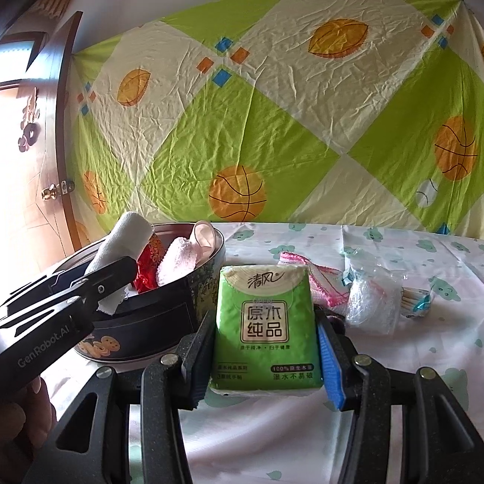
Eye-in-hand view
Input: Would moving the pink-edged cloth at (x=328, y=291) left or right bring it to the horizontal centre of the image?
Output: Left
Input: What depth direction, closer to the camera or farther from it, takes the green tissue pack to the pink-edged cloth at (x=328, y=291)?
Output: Farther
Input: Is the green tissue pack more than 2.8 inches wide? True or false?
Output: False
Input: Moving the green tissue pack so it sits at the pink fluffy cloth at (x=186, y=254): farther from the camera, or closer to the camera?
Output: Farther
